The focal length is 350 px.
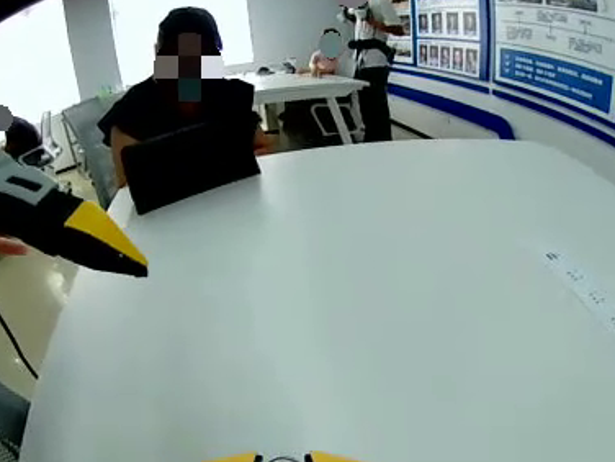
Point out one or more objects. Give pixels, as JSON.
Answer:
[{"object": "person", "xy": [185, 100]}]

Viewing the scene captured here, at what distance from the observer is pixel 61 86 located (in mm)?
3389

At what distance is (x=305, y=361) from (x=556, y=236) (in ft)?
1.32

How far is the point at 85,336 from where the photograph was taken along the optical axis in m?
0.28

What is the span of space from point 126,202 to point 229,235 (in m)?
0.28

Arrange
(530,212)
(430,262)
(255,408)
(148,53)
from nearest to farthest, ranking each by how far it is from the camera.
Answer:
(255,408), (430,262), (530,212), (148,53)

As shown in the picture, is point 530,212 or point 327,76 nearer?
point 530,212

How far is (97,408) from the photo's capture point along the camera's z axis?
0.21m

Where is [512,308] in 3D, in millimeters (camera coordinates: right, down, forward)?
(201, 66, 288)

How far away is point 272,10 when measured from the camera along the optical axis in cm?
375.2

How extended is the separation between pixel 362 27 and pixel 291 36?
2146 mm

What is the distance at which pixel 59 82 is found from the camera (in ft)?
11.03

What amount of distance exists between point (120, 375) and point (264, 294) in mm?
155

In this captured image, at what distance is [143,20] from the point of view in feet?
11.09

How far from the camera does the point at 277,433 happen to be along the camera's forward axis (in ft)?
0.65

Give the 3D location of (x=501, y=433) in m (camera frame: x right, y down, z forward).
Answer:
(0.139, 0.132, 0.182)

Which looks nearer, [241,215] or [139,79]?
[241,215]

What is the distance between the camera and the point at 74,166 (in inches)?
160.34
